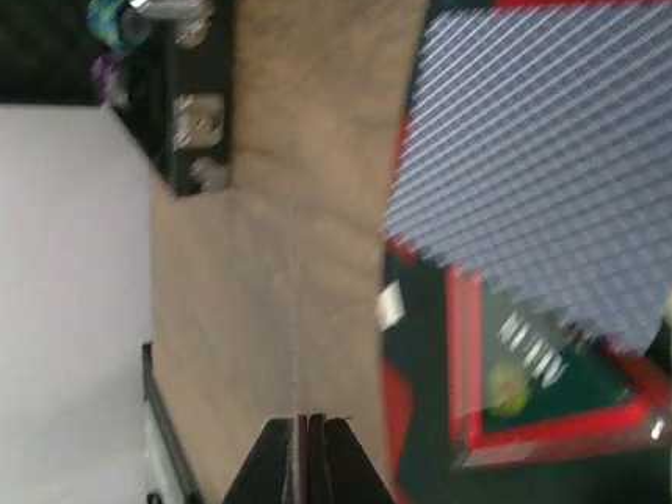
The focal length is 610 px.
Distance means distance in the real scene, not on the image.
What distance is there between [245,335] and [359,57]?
19.7cm

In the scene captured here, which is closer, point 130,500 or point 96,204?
point 96,204

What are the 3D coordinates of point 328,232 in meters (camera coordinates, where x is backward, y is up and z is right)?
(-0.249, 0.008, -0.003)

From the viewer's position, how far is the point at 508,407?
0.157 metres

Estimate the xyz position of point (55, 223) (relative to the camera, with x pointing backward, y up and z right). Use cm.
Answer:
(-57.9, 2.8, -27.4)

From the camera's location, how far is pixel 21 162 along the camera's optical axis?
21.14 inches

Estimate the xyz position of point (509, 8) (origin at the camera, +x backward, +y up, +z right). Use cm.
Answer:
(-14.5, 5.8, 4.1)

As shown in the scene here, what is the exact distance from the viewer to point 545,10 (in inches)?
5.31

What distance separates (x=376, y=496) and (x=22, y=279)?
0.613 m

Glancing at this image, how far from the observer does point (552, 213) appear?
0.138 metres

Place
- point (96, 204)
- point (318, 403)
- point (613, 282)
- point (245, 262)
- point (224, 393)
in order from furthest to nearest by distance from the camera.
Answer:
point (96, 204) > point (224, 393) > point (245, 262) > point (318, 403) > point (613, 282)

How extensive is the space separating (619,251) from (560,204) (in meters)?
0.017

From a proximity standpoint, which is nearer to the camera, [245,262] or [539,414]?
[539,414]

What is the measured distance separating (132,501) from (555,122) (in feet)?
2.738

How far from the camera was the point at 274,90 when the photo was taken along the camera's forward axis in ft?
0.908

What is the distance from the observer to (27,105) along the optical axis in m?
0.475

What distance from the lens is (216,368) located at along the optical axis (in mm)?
421

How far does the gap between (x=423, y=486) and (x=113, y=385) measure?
584 mm

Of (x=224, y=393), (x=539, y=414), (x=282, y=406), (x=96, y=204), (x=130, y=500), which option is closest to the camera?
(x=539, y=414)

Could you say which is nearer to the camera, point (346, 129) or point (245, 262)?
point (346, 129)

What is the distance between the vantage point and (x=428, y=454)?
203mm

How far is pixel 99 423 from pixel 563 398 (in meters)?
0.695

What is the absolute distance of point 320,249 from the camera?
0.257 metres
